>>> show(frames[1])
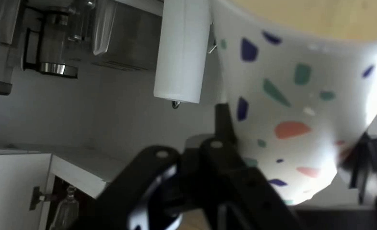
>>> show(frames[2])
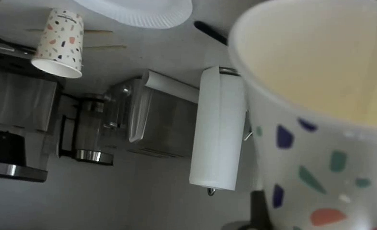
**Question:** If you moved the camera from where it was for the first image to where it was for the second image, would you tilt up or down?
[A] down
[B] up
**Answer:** B

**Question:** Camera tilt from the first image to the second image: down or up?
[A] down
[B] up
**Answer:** B

